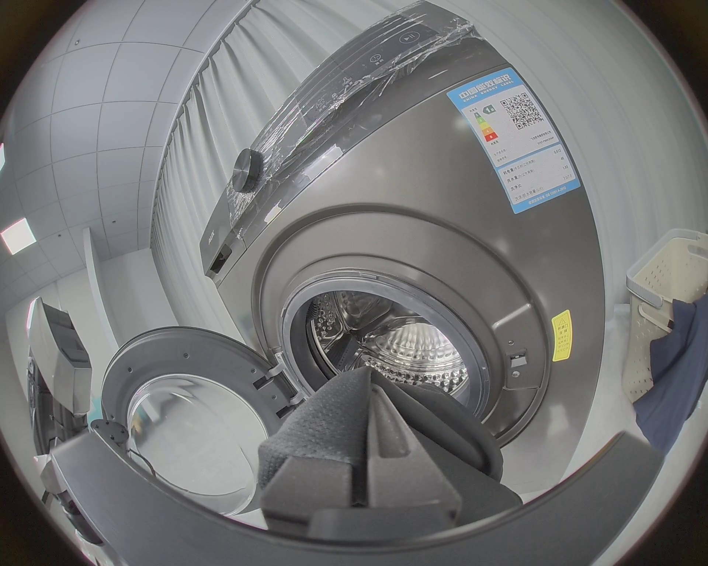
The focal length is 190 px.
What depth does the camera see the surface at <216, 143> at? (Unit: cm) 94.3
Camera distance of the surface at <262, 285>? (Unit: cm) 30.1
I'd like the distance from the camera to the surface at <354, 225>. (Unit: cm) 19.1
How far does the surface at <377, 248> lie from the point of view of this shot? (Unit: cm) 19.0
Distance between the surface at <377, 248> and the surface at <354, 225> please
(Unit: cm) 3.4
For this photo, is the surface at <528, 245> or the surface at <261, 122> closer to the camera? surface at <528, 245>
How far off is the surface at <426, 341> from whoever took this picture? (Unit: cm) 51.1
